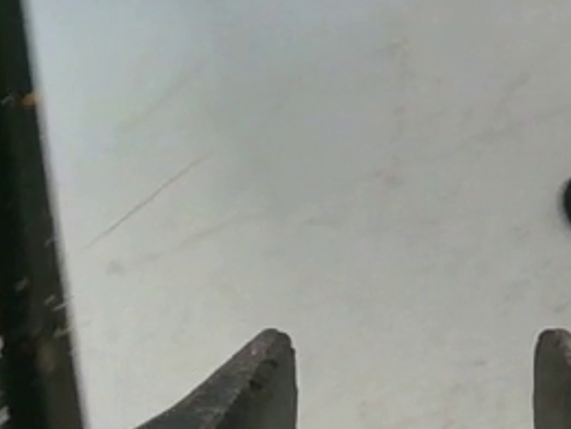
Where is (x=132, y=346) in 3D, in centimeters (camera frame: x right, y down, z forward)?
(-6.1, 5.4, 39.5)

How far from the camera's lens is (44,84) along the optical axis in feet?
1.513

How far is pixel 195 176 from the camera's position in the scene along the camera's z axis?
1.356 ft

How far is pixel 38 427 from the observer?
15.75 inches

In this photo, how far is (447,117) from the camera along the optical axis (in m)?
0.380

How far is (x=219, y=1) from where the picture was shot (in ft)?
1.451

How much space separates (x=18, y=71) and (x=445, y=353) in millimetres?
253

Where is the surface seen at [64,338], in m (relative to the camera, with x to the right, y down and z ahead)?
(-0.091, 0.052, 0.411)

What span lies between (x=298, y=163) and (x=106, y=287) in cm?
9.7

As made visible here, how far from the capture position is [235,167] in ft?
1.340

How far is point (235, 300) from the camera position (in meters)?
0.386

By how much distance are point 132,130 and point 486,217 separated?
167 millimetres

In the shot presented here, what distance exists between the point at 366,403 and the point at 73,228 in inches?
6.16

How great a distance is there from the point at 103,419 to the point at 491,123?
0.641ft

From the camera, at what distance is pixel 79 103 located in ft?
1.474

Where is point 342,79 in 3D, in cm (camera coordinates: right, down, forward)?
(2.5, -5.7, 40.4)

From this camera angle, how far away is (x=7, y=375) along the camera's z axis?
412 mm
